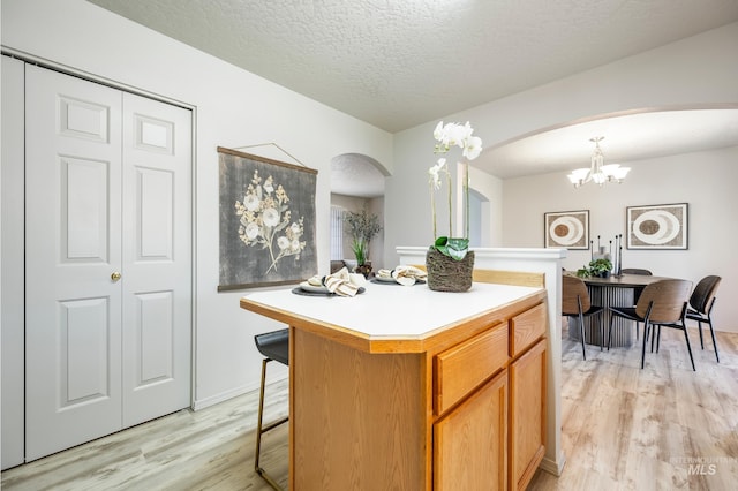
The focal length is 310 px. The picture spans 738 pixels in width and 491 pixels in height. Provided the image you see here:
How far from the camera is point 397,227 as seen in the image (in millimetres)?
3621

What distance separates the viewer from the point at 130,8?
1.72 m

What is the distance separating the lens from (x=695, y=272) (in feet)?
13.8

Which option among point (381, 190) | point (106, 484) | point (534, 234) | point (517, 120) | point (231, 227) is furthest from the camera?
point (381, 190)

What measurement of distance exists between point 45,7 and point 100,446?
2304 millimetres

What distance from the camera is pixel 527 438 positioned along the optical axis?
1.26 m

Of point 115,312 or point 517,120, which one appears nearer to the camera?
point 115,312

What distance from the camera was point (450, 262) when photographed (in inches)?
48.7

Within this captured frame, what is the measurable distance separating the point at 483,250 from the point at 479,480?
1.00m

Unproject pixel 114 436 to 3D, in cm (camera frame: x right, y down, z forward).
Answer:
(-146, 109, 177)

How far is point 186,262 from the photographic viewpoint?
205 centimetres

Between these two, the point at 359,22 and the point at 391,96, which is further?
the point at 391,96

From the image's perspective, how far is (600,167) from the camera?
3.50 meters

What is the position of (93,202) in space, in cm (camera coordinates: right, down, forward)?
(-153, -24, 171)

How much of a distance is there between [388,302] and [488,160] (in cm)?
430

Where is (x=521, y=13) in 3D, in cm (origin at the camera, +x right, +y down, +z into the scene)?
(86, -131, 175)

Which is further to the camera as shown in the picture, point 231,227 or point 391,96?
point 391,96

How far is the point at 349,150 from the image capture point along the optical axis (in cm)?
314

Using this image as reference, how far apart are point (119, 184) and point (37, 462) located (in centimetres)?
147

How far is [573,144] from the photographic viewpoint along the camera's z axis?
3867 mm

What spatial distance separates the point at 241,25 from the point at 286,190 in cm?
111

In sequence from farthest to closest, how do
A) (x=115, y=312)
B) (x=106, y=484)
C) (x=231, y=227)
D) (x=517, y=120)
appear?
(x=517, y=120) → (x=231, y=227) → (x=115, y=312) → (x=106, y=484)

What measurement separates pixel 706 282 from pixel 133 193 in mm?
4999
